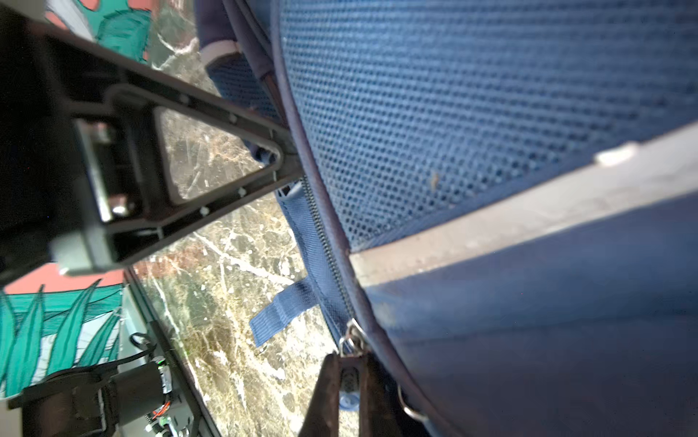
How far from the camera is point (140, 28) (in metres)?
0.442

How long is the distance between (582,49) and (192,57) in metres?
0.405

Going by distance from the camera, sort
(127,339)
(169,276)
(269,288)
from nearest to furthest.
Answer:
(269,288) → (169,276) → (127,339)

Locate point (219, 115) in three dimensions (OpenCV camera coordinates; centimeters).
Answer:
(-4.4, -3.6, 8.5)

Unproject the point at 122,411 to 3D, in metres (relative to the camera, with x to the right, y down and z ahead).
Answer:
(-0.289, 0.224, 0.315)

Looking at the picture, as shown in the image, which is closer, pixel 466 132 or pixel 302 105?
pixel 466 132

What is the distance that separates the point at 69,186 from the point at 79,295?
0.676 metres

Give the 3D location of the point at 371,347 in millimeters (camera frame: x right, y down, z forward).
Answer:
(10, 42, 91)

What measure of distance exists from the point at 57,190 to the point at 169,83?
0.042m

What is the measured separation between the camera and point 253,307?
0.802 ft

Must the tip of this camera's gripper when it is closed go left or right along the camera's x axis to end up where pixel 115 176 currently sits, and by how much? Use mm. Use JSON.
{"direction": "left", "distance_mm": 72}

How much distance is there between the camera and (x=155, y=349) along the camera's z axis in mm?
382

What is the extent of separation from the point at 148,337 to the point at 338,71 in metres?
0.498

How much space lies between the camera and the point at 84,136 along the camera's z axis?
68 millimetres

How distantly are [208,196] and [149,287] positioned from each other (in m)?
0.480

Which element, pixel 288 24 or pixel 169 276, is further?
pixel 169 276

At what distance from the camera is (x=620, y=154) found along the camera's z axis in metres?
0.044

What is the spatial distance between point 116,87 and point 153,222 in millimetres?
39

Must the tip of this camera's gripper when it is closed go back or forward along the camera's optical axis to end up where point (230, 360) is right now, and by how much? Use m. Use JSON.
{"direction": "forward", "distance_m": 0.180}

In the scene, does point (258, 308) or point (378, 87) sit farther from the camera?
point (258, 308)

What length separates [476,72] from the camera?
54 millimetres

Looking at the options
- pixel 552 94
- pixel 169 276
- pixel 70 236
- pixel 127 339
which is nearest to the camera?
pixel 552 94

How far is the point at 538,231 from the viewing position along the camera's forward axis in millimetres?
51

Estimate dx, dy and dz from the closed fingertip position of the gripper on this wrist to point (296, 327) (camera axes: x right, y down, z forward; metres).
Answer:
(-0.040, 0.029, 0.111)

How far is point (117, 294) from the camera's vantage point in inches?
22.31

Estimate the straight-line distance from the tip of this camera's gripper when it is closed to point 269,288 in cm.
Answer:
15.1

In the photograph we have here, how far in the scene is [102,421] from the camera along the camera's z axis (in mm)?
288
